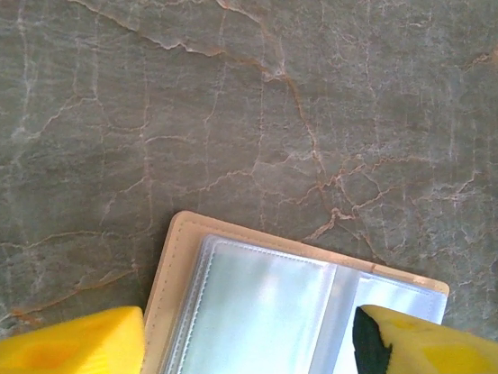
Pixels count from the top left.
gripper needs to avoid the beige cover at (188, 226) — move left or right?
(A) left
(B) right
(B) right
Keeping the card holder at (263, 330) where it is, which way must the beige cover at (188, 226) be moved to reach it, right or left?
(A) left
(B) right
(B) right
Assuming the card holder at (263, 330) stays put, should the beige cover at (188, 226) be carried down or up in the picture to reach it?
(A) up
(B) down
(B) down
